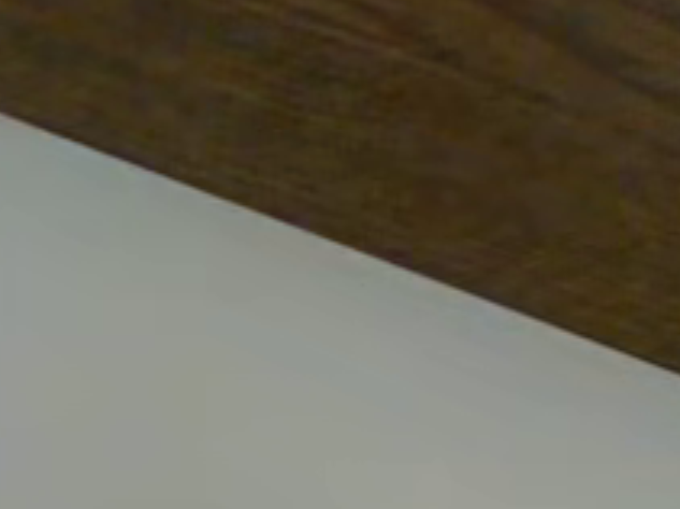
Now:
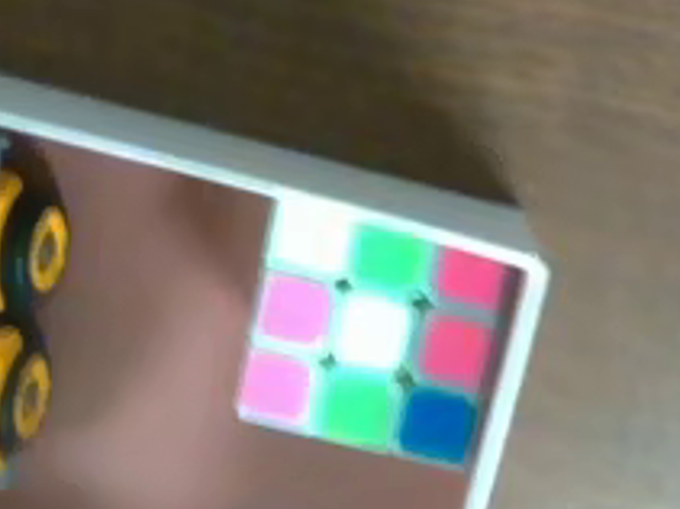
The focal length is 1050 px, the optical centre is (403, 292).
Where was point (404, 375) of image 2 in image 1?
out of view
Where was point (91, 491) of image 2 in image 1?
out of view
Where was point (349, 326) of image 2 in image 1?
out of view
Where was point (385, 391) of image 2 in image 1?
out of view
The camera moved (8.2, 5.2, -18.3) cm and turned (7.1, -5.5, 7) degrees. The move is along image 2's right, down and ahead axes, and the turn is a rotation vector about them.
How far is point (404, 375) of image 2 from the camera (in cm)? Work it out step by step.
In image 1: out of view, so can't triangulate
Estimated depth ≈ 24.5 cm
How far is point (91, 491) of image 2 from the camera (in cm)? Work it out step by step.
In image 1: out of view, so can't triangulate
Estimated depth ≈ 31.8 cm
